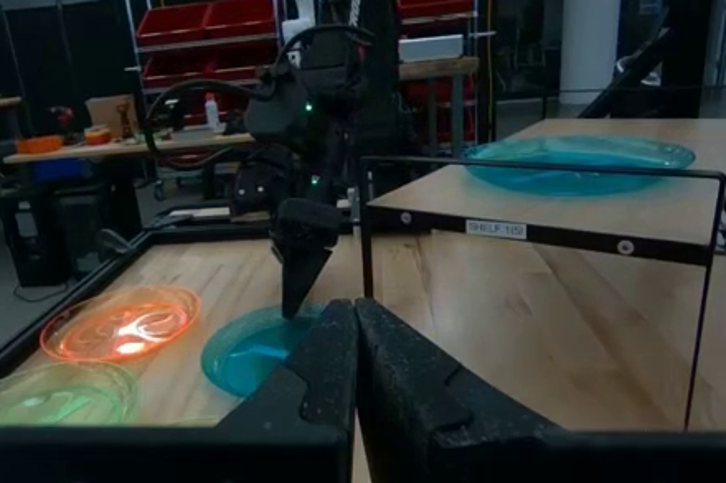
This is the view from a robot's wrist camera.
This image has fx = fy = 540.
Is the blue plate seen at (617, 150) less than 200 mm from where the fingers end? no
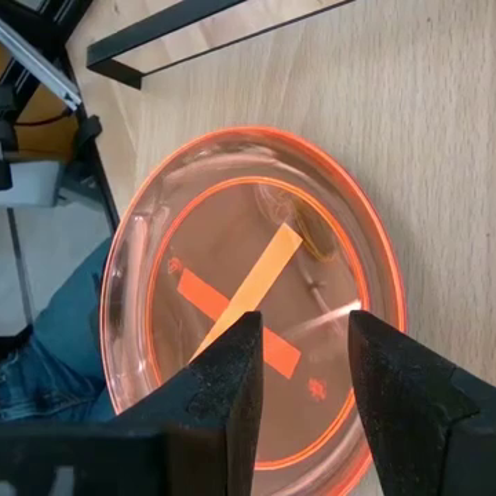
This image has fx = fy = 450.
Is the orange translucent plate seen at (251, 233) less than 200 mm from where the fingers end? yes
